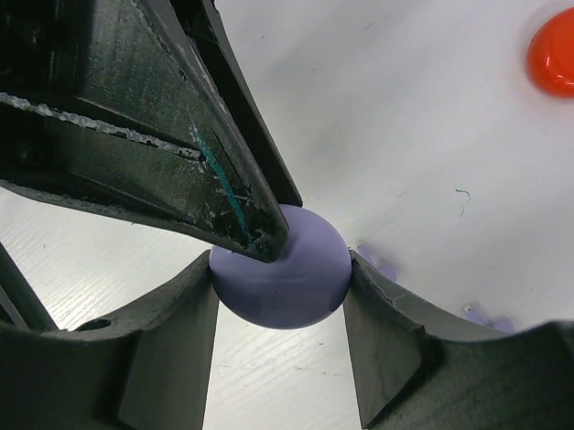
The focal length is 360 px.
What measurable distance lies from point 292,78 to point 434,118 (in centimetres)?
9.6

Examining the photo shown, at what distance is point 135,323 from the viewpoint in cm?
7.4

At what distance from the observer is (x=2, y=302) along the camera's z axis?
295 mm

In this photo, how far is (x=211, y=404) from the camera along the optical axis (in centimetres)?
26.3

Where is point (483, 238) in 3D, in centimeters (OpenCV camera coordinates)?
(12.3, 1.5, 22.2)

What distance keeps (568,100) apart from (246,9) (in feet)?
0.687

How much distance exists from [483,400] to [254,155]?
93mm

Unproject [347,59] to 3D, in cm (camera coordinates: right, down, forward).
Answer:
(3.9, -10.2, 23.2)

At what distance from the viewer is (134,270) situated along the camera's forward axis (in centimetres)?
26.9

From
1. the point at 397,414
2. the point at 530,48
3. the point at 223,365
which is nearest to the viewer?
the point at 397,414

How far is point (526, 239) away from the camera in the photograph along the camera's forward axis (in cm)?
21.7

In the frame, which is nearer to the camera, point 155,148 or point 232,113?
point 155,148

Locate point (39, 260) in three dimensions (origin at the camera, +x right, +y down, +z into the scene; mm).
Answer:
(-200, 37, 285)

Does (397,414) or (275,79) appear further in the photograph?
(275,79)

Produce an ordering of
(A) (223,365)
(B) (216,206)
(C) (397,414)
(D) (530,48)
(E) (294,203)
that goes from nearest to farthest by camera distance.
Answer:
1. (C) (397,414)
2. (B) (216,206)
3. (E) (294,203)
4. (D) (530,48)
5. (A) (223,365)

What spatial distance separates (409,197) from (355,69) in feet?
0.296

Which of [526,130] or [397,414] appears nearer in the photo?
[397,414]

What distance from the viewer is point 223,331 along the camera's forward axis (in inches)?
10.16

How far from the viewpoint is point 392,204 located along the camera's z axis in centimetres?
23.2

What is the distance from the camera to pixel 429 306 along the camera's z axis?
0.089 meters

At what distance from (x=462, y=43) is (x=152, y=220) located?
21.6cm

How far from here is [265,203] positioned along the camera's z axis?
10.0cm

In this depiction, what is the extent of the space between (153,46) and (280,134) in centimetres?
16.1
